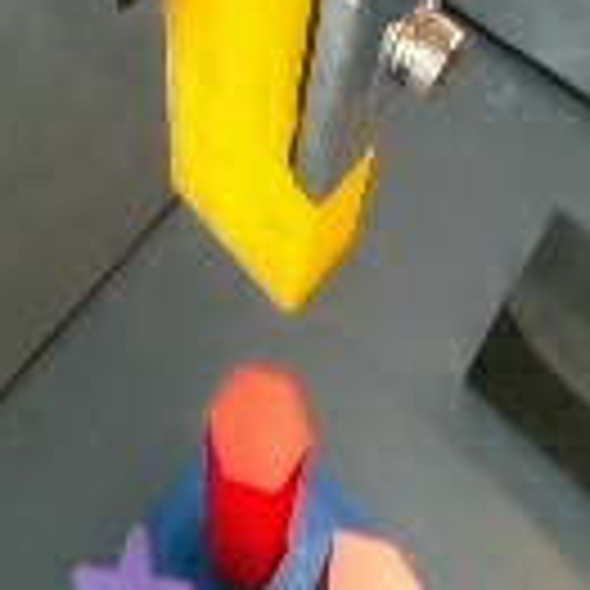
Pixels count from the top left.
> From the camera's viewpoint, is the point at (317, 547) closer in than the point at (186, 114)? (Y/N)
N
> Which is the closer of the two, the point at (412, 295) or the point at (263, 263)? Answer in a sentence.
From the camera's viewpoint, the closer of the point at (412, 295) and the point at (263, 263) is the point at (263, 263).
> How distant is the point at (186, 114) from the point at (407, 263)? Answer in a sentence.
The direct distance between the point at (407, 263) and the point at (186, 114) works out to 34.1 cm.
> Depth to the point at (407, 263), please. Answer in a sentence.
The point at (407, 263) is at a depth of 50.9 cm.
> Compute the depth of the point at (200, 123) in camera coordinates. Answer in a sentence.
The distance between the lens and the point at (200, 123) is 18.1 cm.
